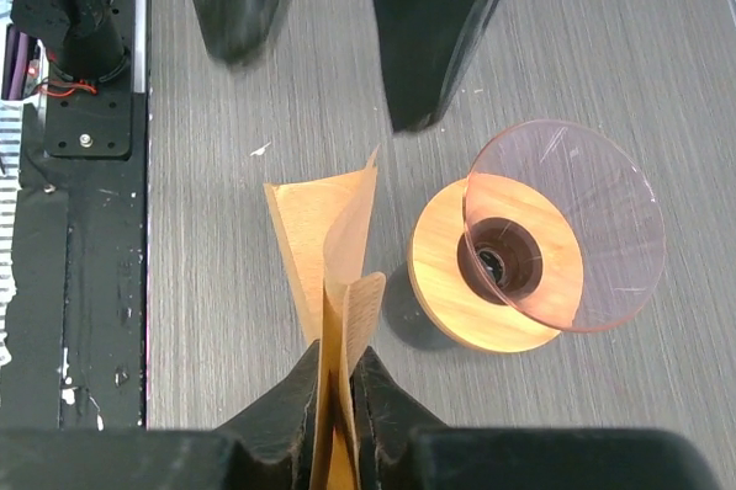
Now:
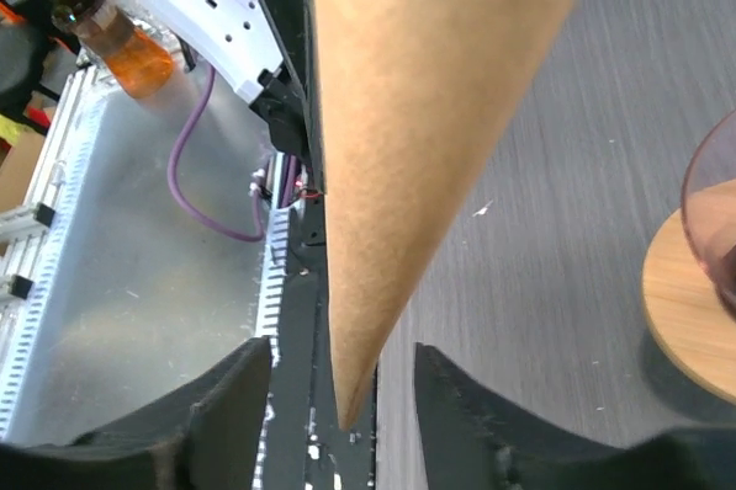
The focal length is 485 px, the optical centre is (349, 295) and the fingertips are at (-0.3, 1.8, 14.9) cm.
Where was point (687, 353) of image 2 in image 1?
[436, 306]
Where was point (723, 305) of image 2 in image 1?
[461, 271]
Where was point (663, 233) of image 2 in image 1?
[428, 210]
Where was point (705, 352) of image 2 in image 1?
[447, 306]
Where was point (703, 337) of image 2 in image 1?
[447, 294]
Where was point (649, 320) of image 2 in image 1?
[413, 277]
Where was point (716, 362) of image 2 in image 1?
[454, 314]
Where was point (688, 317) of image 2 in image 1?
[439, 278]
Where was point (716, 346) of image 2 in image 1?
[454, 302]
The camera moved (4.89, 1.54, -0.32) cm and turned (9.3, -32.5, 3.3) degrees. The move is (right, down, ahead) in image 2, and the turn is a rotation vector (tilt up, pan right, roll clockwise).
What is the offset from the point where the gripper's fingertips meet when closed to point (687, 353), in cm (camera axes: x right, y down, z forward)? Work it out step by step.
In image 1: (436, 306)
Lens distortion: small
With the camera's turn undone = (436, 306) rotated by (-9.3, 32.5, -3.3) degrees = (806, 389)
Disparity in x = 806 − 687 = 119 px
Pixels from centre = 806 − 349 = 457 px
Depth = (focal length × move right − pixels from centre × move ahead) / disparity = (485 × 4.89 − 457 × (-0.32)) / 119 = (2371.65 − (-146.24)) / 119 = 2517.89 / 119 = 21.2 cm
Right of the camera ≈ 15.0 cm
Down from the camera ≈ 2.6 cm
Offset = (right, down, depth) − fingertips = (15.0, 2.6, 21.2) − (-0.3, 1.8, 14.9) = (15.3, 0.8, 6.3) cm
Would the fingertips close on that exact spot? no
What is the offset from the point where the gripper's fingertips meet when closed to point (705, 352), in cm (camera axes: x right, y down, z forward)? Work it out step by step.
In image 1: (447, 306)
Lens distortion: small
With the camera's turn undone = (447, 306) rotated by (-9.3, 32.5, -3.3) degrees = (827, 389)
Disparity in x = 827 − 705 = 122 px
Pixels from centre = 827 − 349 = 478 px
Depth = (focal length × move right − pixels from centre × move ahead) / disparity = (485 × 4.89 − 478 × (-0.32)) / 122 = (2371.65 − (-152.96)) / 122 = 2524.61 / 122 = 20.7 cm
Right of the camera ≈ 15.4 cm
Down from the camera ≈ 2.5 cm
Offset = (right, down, depth) − fingertips = (15.4, 2.5, 20.7) − (-0.3, 1.8, 14.9) = (15.7, 0.7, 5.8) cm
Would the fingertips close on that exact spot? no
